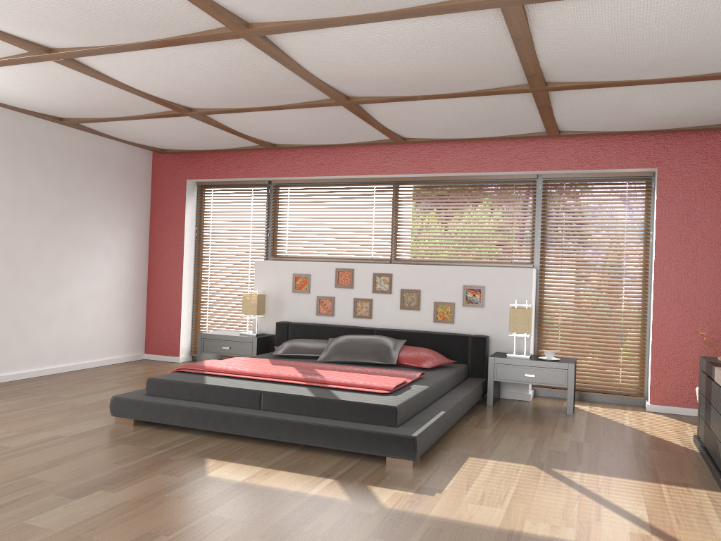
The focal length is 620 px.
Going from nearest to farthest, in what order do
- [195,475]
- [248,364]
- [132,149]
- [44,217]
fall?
[195,475] < [248,364] < [44,217] < [132,149]

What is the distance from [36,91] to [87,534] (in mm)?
3352

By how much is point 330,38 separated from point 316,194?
11.4 ft

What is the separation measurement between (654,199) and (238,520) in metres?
4.62

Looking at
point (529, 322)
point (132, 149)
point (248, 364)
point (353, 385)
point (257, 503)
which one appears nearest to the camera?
point (257, 503)

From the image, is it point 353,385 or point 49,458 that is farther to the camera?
point 353,385

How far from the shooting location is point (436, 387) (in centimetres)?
457

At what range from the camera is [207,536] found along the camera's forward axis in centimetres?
253

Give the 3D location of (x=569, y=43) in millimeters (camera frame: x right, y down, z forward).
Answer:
(1108, -1201, 3302)

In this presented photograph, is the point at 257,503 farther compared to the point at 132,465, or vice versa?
the point at 132,465

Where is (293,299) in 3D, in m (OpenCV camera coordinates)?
(-0.70, 0.31, 6.54)

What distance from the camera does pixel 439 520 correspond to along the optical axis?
2787mm

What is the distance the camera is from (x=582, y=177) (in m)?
5.77

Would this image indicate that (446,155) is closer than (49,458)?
No

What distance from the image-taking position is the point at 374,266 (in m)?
6.22

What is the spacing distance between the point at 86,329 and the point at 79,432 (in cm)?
271

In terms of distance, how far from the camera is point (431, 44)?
3.37m

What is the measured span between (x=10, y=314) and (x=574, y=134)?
5.27 meters

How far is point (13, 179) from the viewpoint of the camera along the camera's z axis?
18.5ft

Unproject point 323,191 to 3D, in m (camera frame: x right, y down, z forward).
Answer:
(-0.40, -0.85, 6.74)

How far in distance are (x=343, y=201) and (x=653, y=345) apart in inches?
130

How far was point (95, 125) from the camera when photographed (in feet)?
18.9

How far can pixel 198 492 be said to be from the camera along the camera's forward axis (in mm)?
3034
